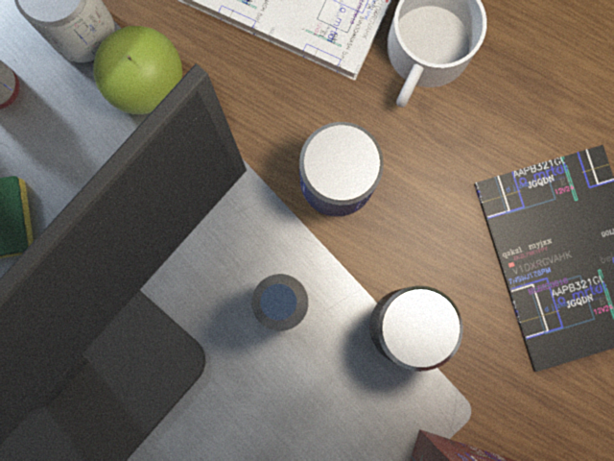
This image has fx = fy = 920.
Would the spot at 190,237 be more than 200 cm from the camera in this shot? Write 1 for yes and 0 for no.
0

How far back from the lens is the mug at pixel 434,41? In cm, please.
About 92.3 cm from the camera.

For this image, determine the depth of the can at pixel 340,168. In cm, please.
The depth is 80.4 cm.

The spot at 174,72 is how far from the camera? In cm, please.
Looks like 86.5 cm.

